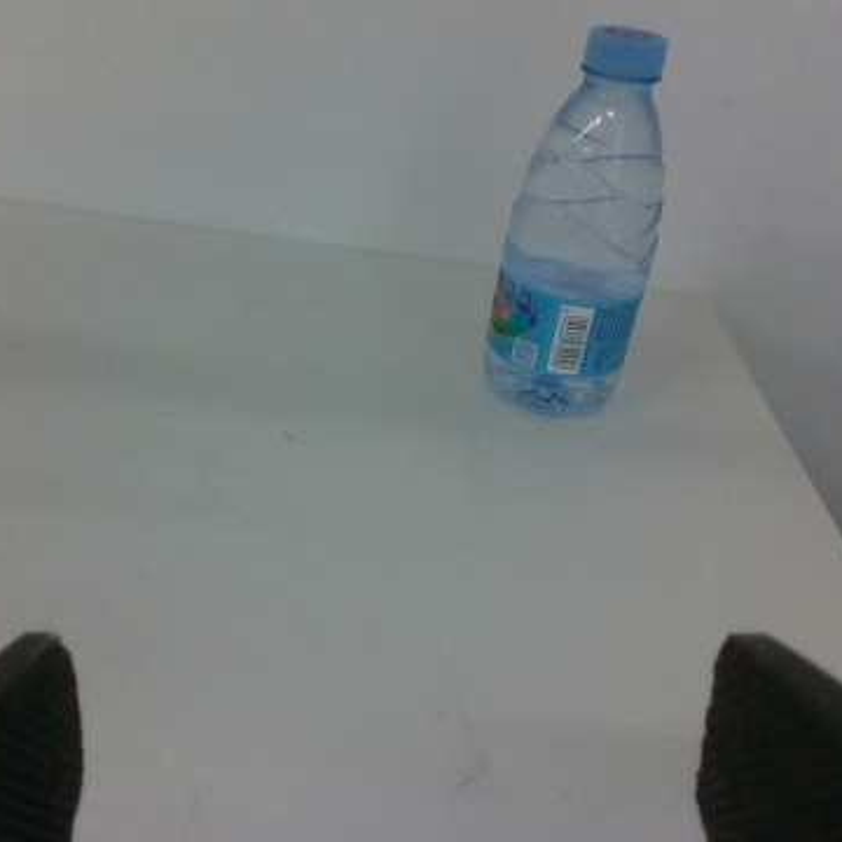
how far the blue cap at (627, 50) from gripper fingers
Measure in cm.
About 36.6 cm
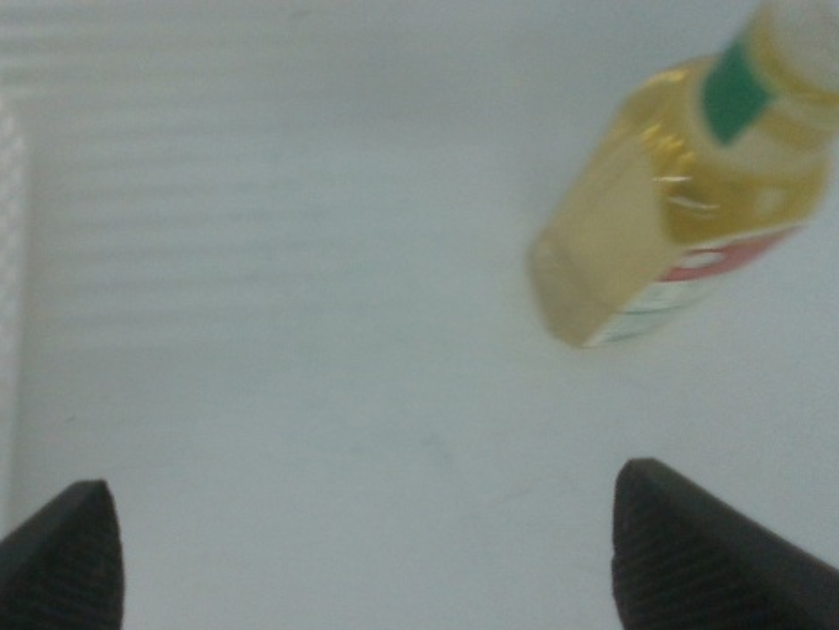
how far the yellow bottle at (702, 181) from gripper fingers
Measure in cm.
About 17.2 cm
